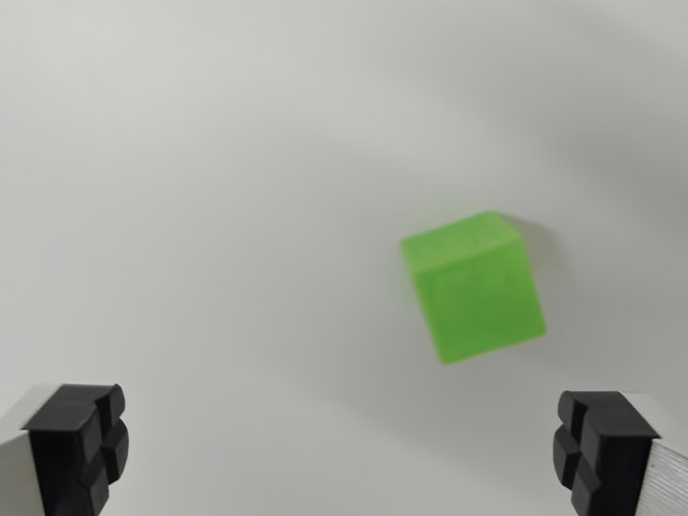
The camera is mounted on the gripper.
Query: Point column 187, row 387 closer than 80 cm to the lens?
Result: Yes
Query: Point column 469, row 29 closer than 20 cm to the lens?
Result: No
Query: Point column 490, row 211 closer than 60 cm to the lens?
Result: Yes
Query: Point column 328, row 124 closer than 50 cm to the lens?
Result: Yes
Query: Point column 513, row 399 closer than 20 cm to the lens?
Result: No
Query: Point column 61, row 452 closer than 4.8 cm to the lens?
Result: No
